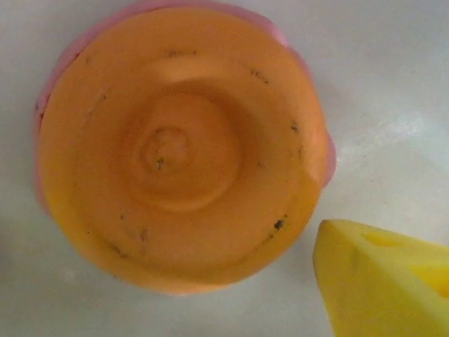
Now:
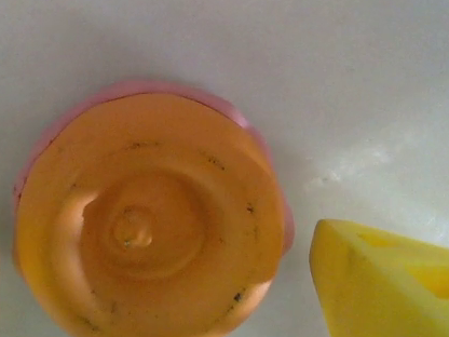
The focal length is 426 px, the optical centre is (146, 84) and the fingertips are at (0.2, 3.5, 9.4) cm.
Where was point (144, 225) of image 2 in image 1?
[177, 147]
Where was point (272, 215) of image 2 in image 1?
[318, 135]
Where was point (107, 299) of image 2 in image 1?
[137, 226]
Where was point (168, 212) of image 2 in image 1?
[203, 135]
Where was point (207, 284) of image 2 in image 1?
[245, 212]
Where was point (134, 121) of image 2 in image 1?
[170, 29]
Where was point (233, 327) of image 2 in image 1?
[273, 258]
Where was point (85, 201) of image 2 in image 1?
[116, 114]
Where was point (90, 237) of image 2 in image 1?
[120, 156]
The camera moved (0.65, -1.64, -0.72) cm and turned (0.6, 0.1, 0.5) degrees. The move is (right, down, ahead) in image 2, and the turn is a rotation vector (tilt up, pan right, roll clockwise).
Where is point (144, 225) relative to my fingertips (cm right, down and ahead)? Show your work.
Match in image 1: (177, 147)
Lens distortion: small
Without the rotation = (177, 147) rotated by (-0.6, -0.1, -0.5) degrees = (177, 151)
Disparity in y = 151 - 225 = -74 px
Pixels from centre = 151 - 84 = 67 px
Depth = (focal length × move down - pixels from centre × move ahead) / disparity = (426 × (-1.64) - 67 × (-0.72)) / (-74) = (-698.64 - (-48.24)) / (-74) = -650.4 / (-74) = 8.8 cm
Right of the camera = (x - centre x) × depth / focal length = (144 - 146) × 8.8 / 426 = 0.0 cm
Down from the camera = (y - centre y) × depth / focal length = (225 - 84) × 8.8 / 426 = 2.9 cm
Offset = (right, down, depth) - fingertips = (0.0, 2.9, 8.8) - (0.2, 3.5, 9.4) = (-0.2, -0.6, -0.6) cm
Between the fingers? yes
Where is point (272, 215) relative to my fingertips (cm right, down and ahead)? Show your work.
Match in image 1: (318, 135)
Lens distortion: small
Without the rotation = (318, 135) rotated by (-0.6, -0.1, -0.5) degrees = (318, 138)
Disparity in y = 138 - 215 = -77 px
Pixels from centre = 138 - 84 = 54 px
Depth = (focal length × move down - pixels from centre × move ahead) / disparity = (426 × (-1.64) - 54 × (-0.72)) / (-77) = (-698.64 - (-38.88)) / (-77) = -659.76 / (-77) = 8.6 cm
Right of the camera = (x - centre x) × depth / focal length = (272 - 146) × 8.6 / 426 = 2.5 cm
Down from the camera = (y - centre y) × depth / focal length = (215 - 84) × 8.6 / 426 = 2.6 cm
Offset = (right, down, depth) - fingertips = (2.5, 2.6, 8.6) - (0.2, 3.5, 9.4) = (2.3, -0.9, -0.8) cm
Between the fingers? maybe
